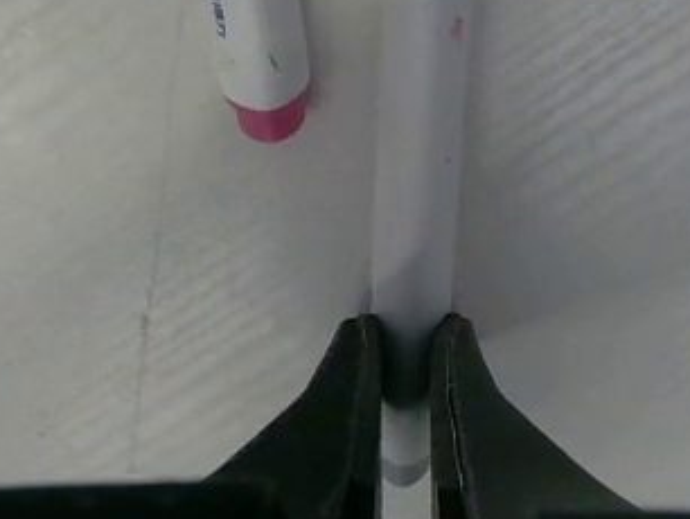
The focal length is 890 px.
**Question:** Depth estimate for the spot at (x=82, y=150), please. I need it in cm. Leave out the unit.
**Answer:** 14.5

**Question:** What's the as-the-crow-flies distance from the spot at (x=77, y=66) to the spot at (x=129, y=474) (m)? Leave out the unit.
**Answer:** 0.078

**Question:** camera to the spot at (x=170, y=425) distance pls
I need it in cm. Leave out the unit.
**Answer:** 16.7

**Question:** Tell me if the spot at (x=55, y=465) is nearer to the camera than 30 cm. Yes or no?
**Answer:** yes

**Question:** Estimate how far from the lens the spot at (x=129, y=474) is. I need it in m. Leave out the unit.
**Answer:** 0.172

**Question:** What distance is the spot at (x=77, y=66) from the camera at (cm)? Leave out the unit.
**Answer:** 13.9

